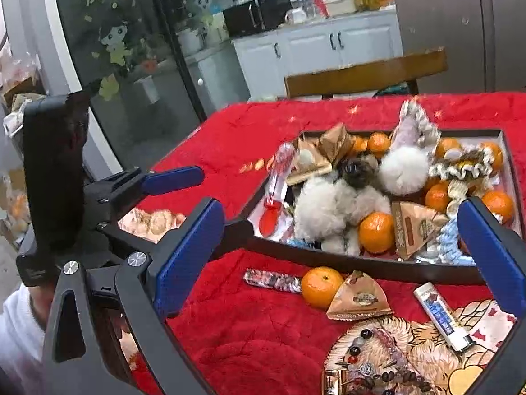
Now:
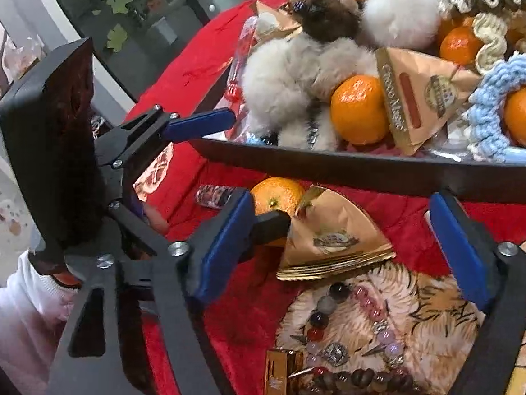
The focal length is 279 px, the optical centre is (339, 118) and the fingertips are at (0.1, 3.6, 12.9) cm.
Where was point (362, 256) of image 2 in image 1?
[378, 311]
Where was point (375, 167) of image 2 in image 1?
[385, 266]
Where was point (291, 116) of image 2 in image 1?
[334, 233]
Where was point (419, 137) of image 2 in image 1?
[411, 250]
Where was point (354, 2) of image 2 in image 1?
[375, 160]
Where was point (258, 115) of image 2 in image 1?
[309, 230]
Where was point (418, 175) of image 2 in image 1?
[409, 270]
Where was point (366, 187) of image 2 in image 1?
[377, 276]
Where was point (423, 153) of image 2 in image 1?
[412, 258]
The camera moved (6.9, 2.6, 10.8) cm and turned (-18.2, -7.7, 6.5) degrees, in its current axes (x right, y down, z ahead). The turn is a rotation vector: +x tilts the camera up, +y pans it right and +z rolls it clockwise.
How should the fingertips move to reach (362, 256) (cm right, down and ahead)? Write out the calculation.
Match in image 1: (378, 311)
Lens distortion: too large to triangulate
Depth by eye ≈ 12.7 cm
Right of the camera ≈ 1.1 cm
Down from the camera ≈ 6.9 cm
Offset = (right, down, depth) − fingertips = (1.1, 6.9, 12.7) − (0.1, 3.6, 12.9) = (1.0, 3.3, -0.2) cm
Would closing now pinch that exact spot? no
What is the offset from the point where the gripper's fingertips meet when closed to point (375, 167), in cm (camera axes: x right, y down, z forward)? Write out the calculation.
Match in image 1: (385, 266)
Lens distortion: too large to triangulate
Depth by eye ≈ 13.2 cm
Right of the camera = (x − centre x) × depth ÷ focal length = (375 − 339) × 13.2 ÷ 279 = 1.7 cm
Down from the camera = (y − centre y) × depth ÷ focal length = (167 − 118) × 13.2 ÷ 279 = 2.3 cm
Offset = (right, down, depth) − fingertips = (1.7, 2.3, 13.2) − (0.1, 3.6, 12.9) = (1.6, -1.3, 0.3) cm
Would closing now pinch that exact spot? maybe
